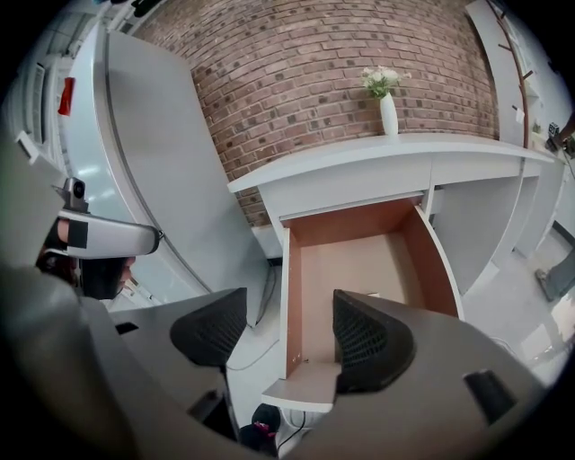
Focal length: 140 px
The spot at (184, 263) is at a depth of 39.3 cm.
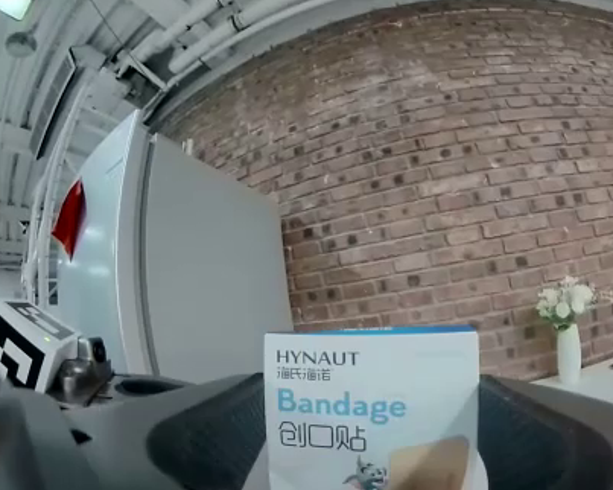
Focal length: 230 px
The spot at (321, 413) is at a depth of 6.9 cm.
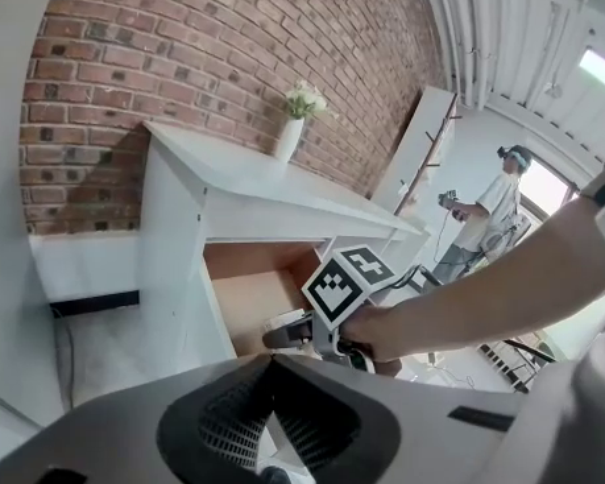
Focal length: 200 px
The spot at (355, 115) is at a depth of 116.3 cm.
